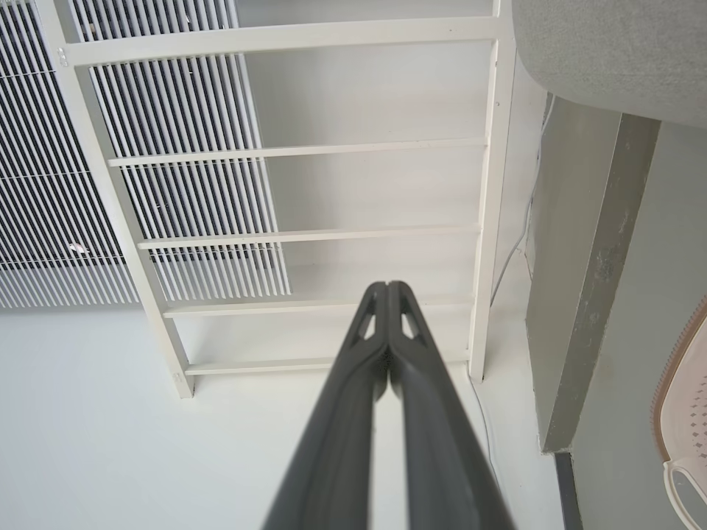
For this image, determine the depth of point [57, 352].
About 1.198 meters.

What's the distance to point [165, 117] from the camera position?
About 0.793 meters.

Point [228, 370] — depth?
About 1.081 meters.

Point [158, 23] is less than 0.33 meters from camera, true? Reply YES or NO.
NO.

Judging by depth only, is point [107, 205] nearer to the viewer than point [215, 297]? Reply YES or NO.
YES.

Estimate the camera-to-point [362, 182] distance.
About 1.032 meters.

